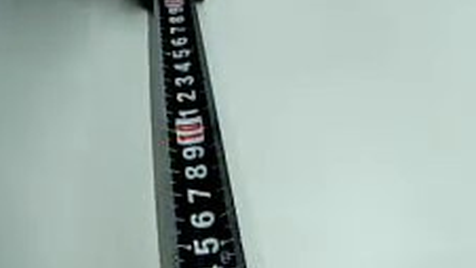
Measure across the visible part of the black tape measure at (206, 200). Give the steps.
Real size ≈ 2.4 cm
Edges: (165, 209), (231, 196)
Size in pixels = √((231 − 165)² + (209 − 196)²) = 67 px
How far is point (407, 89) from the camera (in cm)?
20.0
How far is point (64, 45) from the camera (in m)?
0.24
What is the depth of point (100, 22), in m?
0.25
